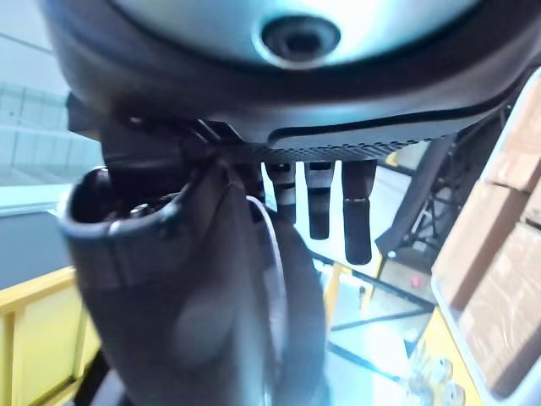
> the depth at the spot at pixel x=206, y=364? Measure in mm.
Roughly 67 millimetres.
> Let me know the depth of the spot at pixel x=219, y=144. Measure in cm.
Estimated at 7.2 centimetres.
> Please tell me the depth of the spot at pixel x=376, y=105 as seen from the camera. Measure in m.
0.056 metres, roughly.
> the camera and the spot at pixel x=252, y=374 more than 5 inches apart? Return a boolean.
False
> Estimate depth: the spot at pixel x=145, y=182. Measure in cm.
The spot at pixel x=145, y=182 sits about 6.5 centimetres away.
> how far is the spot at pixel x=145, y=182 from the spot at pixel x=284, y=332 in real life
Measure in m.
Around 0.068 metres, point to point.
